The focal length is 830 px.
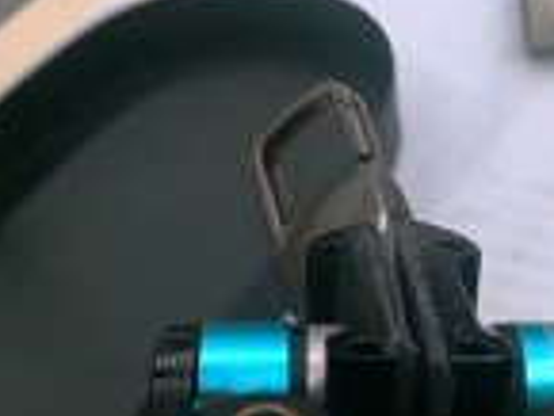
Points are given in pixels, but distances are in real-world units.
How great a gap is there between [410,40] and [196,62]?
9.7 cm

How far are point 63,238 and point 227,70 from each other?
0.110 m

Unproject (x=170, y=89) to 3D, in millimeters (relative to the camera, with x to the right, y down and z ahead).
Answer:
(-47, -52, 378)

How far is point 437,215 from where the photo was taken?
29.6 cm

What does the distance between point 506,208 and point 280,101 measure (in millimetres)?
111

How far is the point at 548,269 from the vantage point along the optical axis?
0.887ft

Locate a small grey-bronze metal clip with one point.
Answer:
(326, 173)

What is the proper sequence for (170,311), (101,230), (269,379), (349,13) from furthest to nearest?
(349,13), (101,230), (170,311), (269,379)

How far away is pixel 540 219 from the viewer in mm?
286

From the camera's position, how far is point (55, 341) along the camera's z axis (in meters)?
0.290

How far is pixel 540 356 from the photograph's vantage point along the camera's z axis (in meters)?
0.087

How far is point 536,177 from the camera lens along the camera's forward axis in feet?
0.984

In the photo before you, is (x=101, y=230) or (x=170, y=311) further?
(x=101, y=230)

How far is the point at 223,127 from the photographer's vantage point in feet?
1.155

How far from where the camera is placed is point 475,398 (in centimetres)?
8.1

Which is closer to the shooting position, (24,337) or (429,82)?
(24,337)

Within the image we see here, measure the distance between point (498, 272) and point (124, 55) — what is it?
200 mm

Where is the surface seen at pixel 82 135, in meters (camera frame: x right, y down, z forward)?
(-0.084, -0.031, 0.367)
